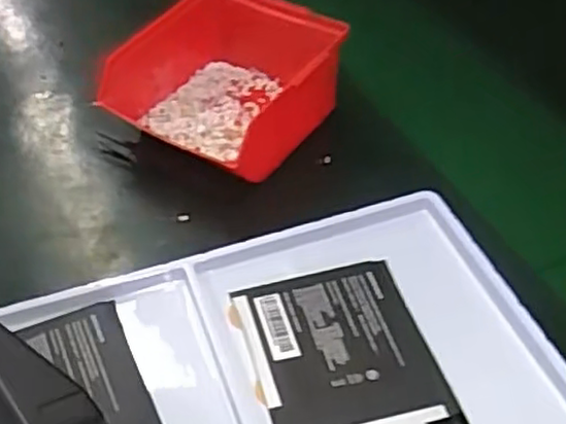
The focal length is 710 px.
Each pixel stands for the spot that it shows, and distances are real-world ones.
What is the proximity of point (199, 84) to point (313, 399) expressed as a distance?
0.930ft

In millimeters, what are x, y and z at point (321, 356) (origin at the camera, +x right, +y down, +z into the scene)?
(20, 77, 374)

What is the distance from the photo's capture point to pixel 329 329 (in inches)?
15.18

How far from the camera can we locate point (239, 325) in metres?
0.392

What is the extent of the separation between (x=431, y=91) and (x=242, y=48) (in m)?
0.361

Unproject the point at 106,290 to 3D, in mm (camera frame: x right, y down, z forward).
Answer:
(-102, 45, 397)

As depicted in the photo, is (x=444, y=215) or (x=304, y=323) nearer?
(x=304, y=323)

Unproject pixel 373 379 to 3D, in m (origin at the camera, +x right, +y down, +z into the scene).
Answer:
(0.046, 0.086, 0.366)

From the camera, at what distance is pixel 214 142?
49.6 centimetres

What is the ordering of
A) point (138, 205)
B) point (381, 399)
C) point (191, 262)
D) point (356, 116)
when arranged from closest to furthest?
point (381, 399), point (191, 262), point (138, 205), point (356, 116)

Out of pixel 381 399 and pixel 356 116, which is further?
pixel 356 116

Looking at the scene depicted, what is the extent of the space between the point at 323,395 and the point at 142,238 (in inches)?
6.31

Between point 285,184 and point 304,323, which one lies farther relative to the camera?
point 285,184

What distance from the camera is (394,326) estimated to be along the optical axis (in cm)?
38.8

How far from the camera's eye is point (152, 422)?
34.6cm

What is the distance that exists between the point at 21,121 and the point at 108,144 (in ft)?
0.269

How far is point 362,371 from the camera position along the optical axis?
368mm

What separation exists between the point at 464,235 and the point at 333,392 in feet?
0.428

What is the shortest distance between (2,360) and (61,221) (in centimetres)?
25.1

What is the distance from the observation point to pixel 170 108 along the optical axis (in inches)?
20.36

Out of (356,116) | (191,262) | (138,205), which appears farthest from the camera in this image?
(356,116)

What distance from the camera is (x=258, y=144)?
1.475ft

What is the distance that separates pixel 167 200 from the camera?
0.471 meters
